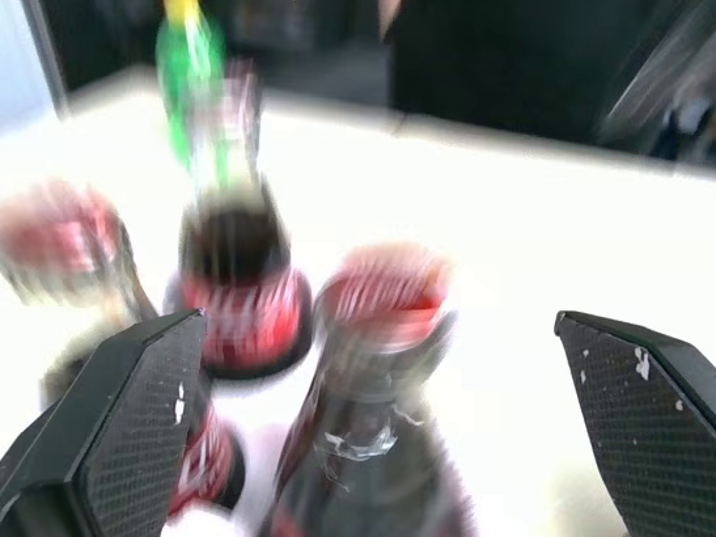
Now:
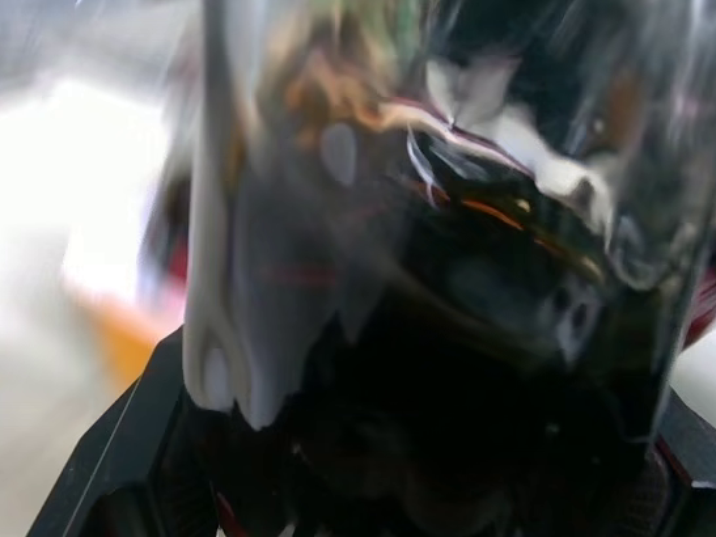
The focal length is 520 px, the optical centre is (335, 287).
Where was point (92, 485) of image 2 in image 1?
on the gripper
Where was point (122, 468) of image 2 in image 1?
on the gripper
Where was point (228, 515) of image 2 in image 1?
on the gripper
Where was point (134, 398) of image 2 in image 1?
on the gripper
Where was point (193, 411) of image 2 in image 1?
on the gripper
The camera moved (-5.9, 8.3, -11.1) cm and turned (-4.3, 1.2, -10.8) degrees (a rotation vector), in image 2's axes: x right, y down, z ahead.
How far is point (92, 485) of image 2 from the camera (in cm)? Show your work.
In image 1: it moves with the camera, so can't triangulate
Estimated depth ≈ 6.0 cm
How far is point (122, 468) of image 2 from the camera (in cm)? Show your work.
In image 1: it moves with the camera, so can't triangulate
Estimated depth ≈ 6.1 cm
